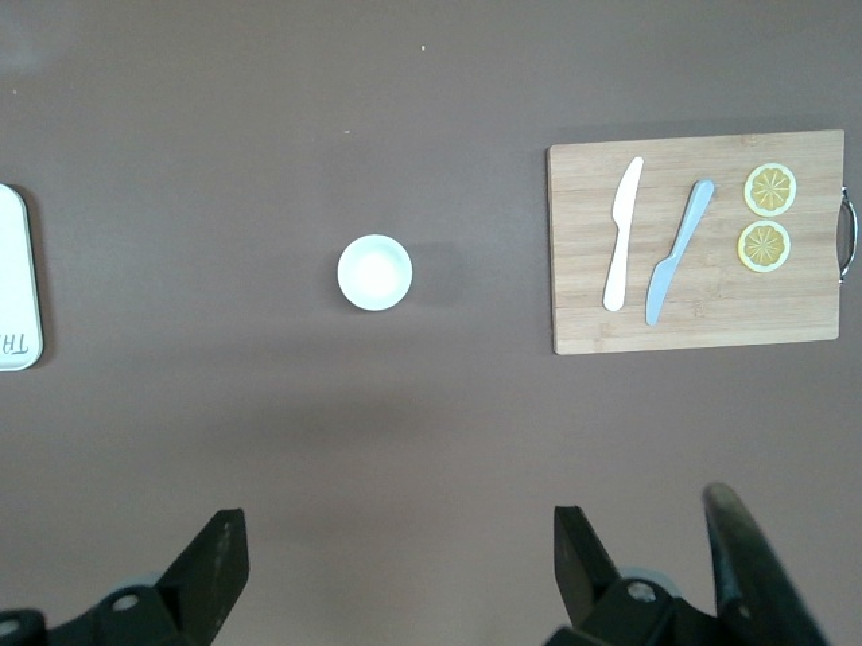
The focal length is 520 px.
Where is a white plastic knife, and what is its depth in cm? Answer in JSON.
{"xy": [624, 202], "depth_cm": 58.0}
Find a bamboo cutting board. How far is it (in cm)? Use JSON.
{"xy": [719, 303], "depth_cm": 59.8}
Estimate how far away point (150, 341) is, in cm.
62.0
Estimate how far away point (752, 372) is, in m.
0.61
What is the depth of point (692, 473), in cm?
62.7
